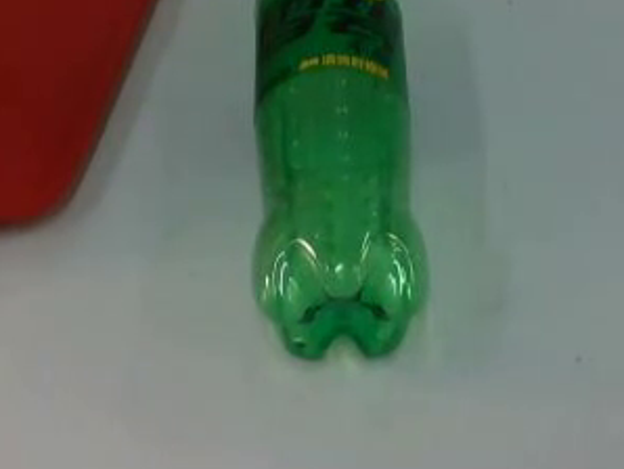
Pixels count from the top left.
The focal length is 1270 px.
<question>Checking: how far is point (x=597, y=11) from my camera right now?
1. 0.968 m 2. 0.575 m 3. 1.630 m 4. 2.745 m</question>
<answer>2</answer>
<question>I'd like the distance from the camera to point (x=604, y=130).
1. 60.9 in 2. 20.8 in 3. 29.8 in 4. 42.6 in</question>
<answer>2</answer>
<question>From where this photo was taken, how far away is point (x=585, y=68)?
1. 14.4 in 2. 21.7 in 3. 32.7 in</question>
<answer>2</answer>
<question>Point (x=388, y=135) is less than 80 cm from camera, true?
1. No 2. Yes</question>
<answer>2</answer>
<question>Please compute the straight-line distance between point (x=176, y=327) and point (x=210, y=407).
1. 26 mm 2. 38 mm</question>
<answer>2</answer>
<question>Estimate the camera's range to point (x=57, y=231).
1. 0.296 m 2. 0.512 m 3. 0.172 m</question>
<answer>2</answer>
